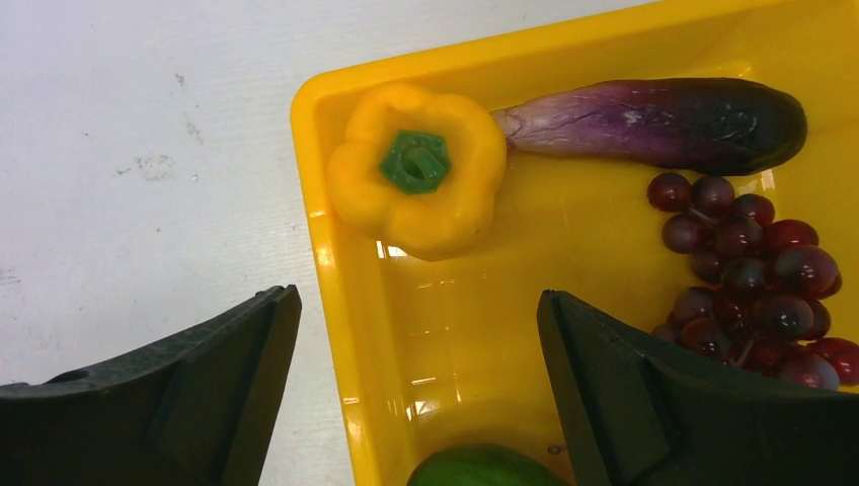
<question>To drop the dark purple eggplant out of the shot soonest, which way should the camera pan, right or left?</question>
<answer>Left</answer>
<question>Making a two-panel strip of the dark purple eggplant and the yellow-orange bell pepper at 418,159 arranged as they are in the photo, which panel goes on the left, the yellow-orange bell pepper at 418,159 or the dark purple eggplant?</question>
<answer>The yellow-orange bell pepper</answer>
